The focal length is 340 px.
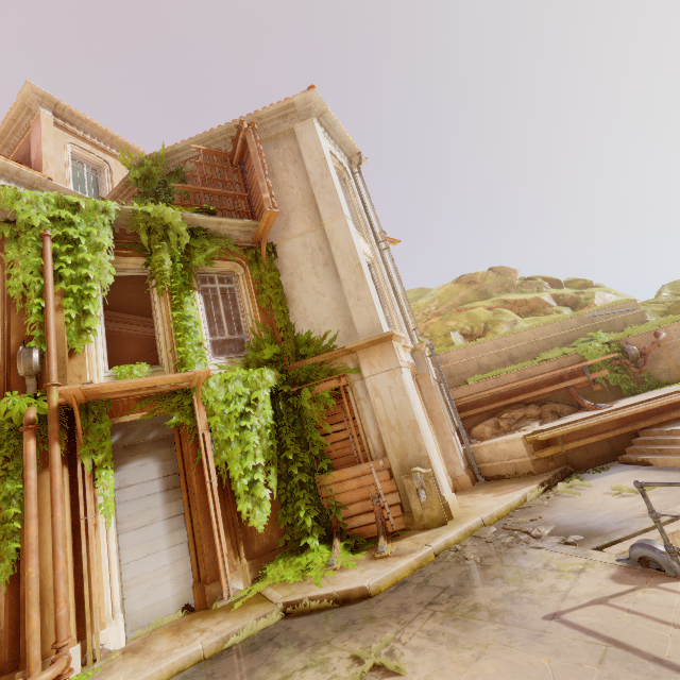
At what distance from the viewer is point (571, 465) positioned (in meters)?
9.20

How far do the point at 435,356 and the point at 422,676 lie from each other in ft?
28.0

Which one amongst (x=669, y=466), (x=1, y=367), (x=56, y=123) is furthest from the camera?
(x=56, y=123)

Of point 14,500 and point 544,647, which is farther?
point 14,500

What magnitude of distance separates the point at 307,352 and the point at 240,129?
6.92m

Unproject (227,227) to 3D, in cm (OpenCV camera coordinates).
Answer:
(-323, -323, 980)

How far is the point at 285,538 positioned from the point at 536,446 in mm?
7015

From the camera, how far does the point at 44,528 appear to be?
5785mm

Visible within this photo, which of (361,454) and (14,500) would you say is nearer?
(14,500)

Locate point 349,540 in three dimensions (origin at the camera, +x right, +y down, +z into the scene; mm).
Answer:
(201, 4457, 7566)

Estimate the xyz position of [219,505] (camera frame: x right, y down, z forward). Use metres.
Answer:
(-2.54, 3.48, 7.16)

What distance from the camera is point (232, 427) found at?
783 centimetres

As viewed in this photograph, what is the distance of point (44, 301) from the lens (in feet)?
22.3

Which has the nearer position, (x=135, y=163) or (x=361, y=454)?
(x=361, y=454)

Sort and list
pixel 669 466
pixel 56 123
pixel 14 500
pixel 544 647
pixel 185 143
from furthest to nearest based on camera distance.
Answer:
1. pixel 56 123
2. pixel 185 143
3. pixel 669 466
4. pixel 14 500
5. pixel 544 647

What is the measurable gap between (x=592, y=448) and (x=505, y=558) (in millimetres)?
5676

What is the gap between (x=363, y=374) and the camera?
28.5ft

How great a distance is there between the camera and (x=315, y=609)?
558 centimetres

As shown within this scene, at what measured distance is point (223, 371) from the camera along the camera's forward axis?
28.8 ft

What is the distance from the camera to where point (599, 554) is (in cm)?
478

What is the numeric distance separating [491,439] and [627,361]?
18.6ft

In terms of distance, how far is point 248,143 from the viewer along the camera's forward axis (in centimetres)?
1002

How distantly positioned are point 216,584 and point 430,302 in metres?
23.9
